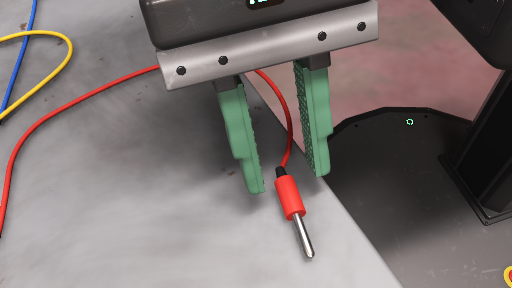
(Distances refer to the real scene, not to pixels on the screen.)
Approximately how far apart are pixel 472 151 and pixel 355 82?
648 millimetres

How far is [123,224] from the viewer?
0.287 metres

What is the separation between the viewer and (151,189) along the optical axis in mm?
301

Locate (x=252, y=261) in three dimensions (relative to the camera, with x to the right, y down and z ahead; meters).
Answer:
(-0.002, 0.075, 0.265)

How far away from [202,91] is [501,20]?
236mm

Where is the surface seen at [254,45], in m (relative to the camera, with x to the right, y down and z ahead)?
(-0.001, -0.048, 0.200)

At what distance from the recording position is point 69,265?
0.895 ft

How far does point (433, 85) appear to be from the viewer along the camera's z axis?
1400mm

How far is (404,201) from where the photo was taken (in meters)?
0.896

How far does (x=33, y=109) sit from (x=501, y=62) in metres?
0.385

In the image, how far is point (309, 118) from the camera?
242 millimetres

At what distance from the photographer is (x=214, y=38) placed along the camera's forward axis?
19.7 centimetres

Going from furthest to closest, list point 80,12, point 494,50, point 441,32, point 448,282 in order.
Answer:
1. point 441,32
2. point 448,282
3. point 80,12
4. point 494,50

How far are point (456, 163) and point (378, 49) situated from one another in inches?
28.62

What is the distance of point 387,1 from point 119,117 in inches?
61.81

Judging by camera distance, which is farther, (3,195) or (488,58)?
(488,58)

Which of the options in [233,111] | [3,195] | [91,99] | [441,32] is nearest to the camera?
[233,111]

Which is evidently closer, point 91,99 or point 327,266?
point 327,266

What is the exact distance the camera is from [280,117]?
137.1 cm

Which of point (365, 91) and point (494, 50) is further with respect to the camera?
point (365, 91)

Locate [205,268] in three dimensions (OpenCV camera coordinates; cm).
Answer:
(-3.2, 7.9, 26.5)

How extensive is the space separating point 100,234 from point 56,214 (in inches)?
1.54

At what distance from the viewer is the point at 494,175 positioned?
0.789 metres
